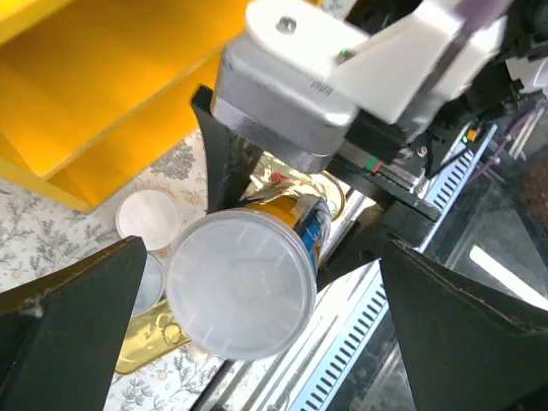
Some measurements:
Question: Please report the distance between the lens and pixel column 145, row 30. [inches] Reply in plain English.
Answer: Relative to the camera, pixel column 145, row 30 sits at a depth of 12.3 inches.

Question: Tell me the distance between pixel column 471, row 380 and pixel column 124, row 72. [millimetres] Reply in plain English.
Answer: The distance separating pixel column 471, row 380 and pixel column 124, row 72 is roughly 307 millimetres.

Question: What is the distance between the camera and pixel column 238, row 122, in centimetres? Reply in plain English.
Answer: The camera sees pixel column 238, row 122 at a depth of 12.3 centimetres.

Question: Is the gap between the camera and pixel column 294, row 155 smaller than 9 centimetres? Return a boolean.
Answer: False

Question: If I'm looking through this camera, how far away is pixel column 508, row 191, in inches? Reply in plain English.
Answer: The depth of pixel column 508, row 191 is 23.4 inches.

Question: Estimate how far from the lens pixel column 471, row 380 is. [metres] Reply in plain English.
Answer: From the viewpoint of this photo, pixel column 471, row 380 is 0.083 metres away.

